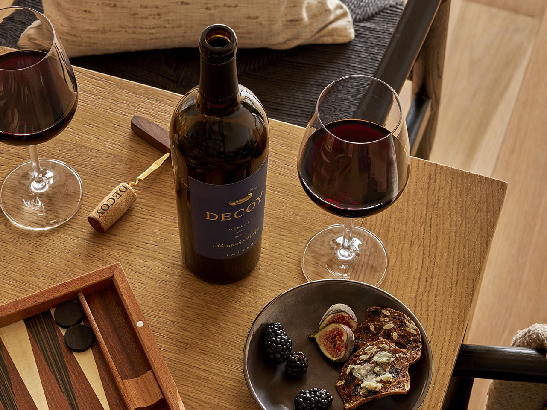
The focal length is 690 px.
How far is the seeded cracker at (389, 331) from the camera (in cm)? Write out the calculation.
Endpoints: (354, 331), (421, 351)
Physical span ≈ 8.5 cm
Apparent span = sqrt((421 - 354)^2 + (351 - 331)^2) = 70 px
Depth = focal length * physical span / apparent span = 690 * 8.5 / 70 = 83.8 cm
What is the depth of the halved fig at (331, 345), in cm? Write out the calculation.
Endpoints: (326, 325), (347, 359)
Physical span ≈ 4.8 cm
Apparent span = sqrt((347 - 326)^2 + (359 - 325)^2) = 40 px
Depth = focal length * physical span / apparent span = 690 * 4.8 / 40 = 82.8 cm
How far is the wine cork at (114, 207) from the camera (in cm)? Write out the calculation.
Endpoints: (132, 187), (92, 227)
Physical span ≈ 7.8 cm
Apparent span = sqrt((132 - 92)^2 + (227 - 187)^2) = 57 px
Depth = focal length * physical span / apparent span = 690 * 7.8 / 57 = 94.4 cm
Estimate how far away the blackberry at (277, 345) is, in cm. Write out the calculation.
Endpoints: (277, 322), (277, 364)
Physical span ≈ 5.1 cm
Apparent span = 364 - 322 = 42 px
Depth = focal length * physical span / apparent span = 690 * 5.1 / 42 = 83.8 cm
